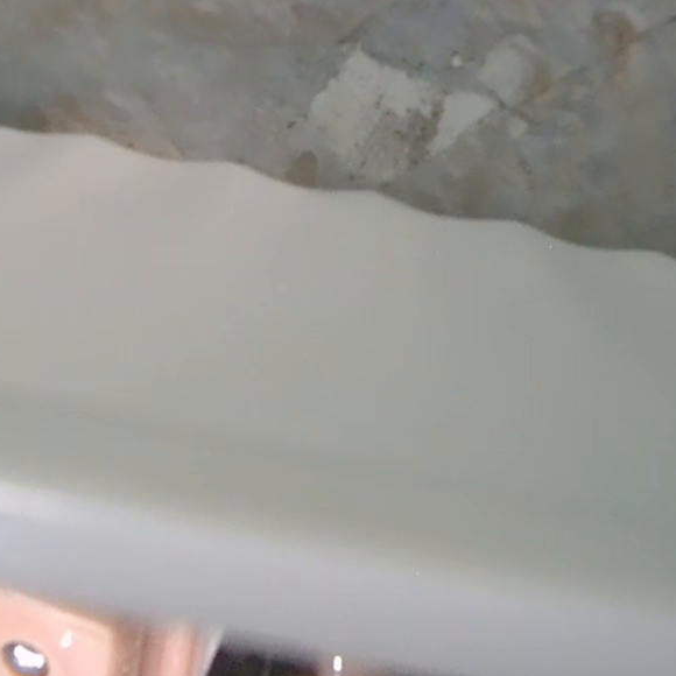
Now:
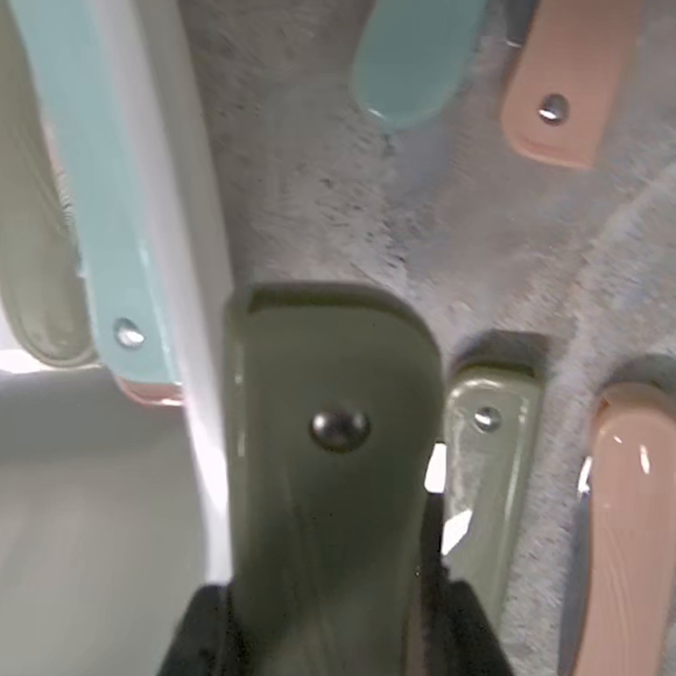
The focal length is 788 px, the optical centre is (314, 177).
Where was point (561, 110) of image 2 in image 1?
out of view
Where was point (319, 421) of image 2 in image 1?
moved
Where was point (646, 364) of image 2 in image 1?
out of view
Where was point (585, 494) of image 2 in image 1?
out of view
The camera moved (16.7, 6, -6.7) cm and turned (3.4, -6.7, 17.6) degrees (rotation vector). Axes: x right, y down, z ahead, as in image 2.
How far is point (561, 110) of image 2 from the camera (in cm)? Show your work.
Match in image 1: out of view, so can't triangulate
Depth by eye ≈ 16.0 cm
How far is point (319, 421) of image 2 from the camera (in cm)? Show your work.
Match in image 1: it moved, so can't triangulate
Depth by eye ≈ 8.4 cm
